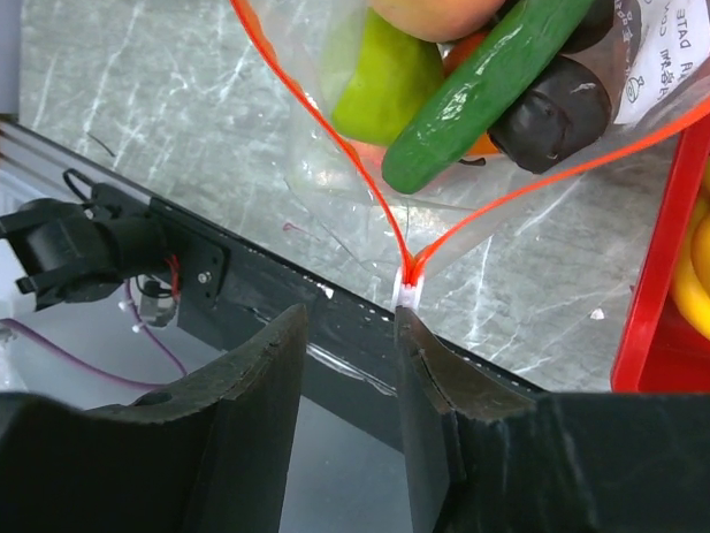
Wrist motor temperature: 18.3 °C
**Question:** What's the camera's distance to the black mounting rail at x=264, y=292? Give it in inches. Return JSON.
**Answer:** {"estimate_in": 17.7}

**Question:** how far away is the black mounting rail at x=264, y=292 from the green cucumber at x=494, y=85
Give it in inches. Return JSON.
**Answer:** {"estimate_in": 12.6}

**Question:** I want to know how far point x=335, y=283 is from the camera. Give it in inches. Return JSON.
**Answer:** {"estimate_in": 16.3}

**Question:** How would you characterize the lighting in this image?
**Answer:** The scene is brightly lit, with visible glare on the shiny surfaces.

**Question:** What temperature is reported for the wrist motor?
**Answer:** The reported wrist motor temperature is 18.3 °C.

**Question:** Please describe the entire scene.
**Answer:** A clear bag with an orange-red zip seal lies open on a grey marbled surface and contains several produce items, including a green cucumber and a green pepper-like item. A red container with yellow items stands at the right, and a black rail with a mounted device and cables runs along the left. The dark jaws of a gripper extend into view from the bottom.

**Question:** Which of point x=158, y=143 and the green cucumber at x=494, y=85 is at the front, depth-wise? Return JSON.
**Answer:** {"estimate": "green cucumber at x=494, y=85"}

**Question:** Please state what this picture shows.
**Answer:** The picture shows a robot gripper above a clear zip bag with an orange-red seal that holds artificial-looking fruits and vegetables.

